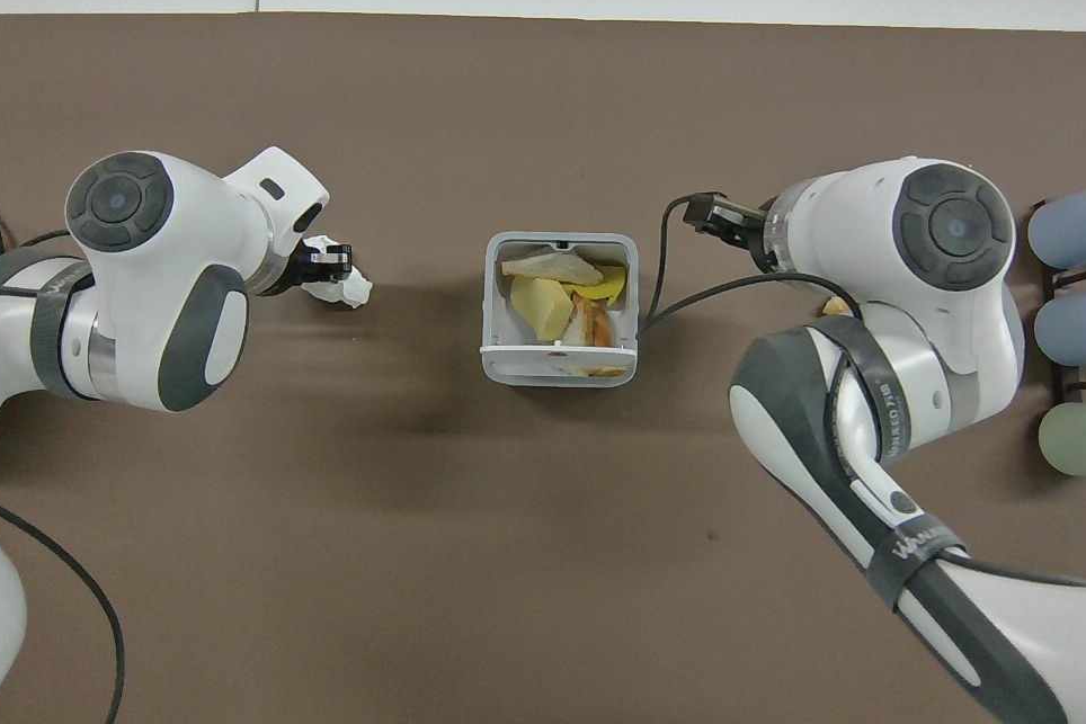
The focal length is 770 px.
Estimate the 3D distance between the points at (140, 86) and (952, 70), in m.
0.974
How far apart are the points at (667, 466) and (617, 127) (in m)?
0.400
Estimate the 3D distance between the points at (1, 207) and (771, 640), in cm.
99.7
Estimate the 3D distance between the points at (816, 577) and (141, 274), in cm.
71.8
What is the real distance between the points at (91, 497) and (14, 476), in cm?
9.1
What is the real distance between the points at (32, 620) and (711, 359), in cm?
78.4
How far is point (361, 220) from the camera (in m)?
0.893
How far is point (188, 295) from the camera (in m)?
0.535
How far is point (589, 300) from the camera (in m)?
0.843
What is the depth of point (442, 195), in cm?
89.8
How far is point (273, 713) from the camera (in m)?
0.817
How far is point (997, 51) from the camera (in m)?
0.931
